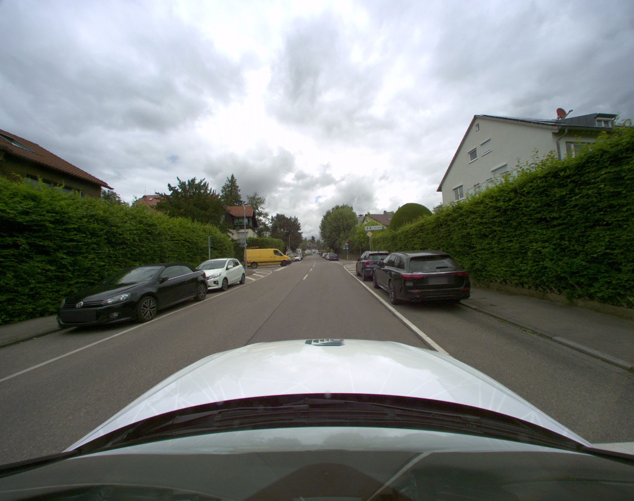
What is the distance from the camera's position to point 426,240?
1214 centimetres

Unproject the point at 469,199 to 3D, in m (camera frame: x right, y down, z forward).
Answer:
(5.39, -1.79, 8.66)

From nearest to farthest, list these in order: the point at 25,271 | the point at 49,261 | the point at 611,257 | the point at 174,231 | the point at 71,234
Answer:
the point at 611,257, the point at 25,271, the point at 49,261, the point at 71,234, the point at 174,231

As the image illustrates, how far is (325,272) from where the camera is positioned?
17.4 metres

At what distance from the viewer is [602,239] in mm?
4383

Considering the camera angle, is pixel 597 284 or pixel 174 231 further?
pixel 174 231

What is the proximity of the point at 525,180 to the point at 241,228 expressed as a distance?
1838 inches

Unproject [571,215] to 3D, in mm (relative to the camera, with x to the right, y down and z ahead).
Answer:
(5225, -700, 4959)

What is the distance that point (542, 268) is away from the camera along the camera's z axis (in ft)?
19.6

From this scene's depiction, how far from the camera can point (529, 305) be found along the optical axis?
5731 millimetres

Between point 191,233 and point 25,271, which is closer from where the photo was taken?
point 25,271

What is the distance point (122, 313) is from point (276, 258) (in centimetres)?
2445

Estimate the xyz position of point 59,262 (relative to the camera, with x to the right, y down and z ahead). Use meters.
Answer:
(-8.14, 0.41, 7.37)

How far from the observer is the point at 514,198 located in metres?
6.31

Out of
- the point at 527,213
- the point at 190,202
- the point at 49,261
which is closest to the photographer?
the point at 527,213

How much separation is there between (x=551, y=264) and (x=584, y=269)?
0.59 m

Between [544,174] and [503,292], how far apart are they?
3613 millimetres

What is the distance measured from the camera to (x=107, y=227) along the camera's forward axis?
921cm

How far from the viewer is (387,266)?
791cm

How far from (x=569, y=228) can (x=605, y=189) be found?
0.98 meters

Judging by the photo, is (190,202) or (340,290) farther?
(190,202)

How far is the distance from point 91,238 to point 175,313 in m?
5.32

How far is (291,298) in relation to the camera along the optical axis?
801 centimetres
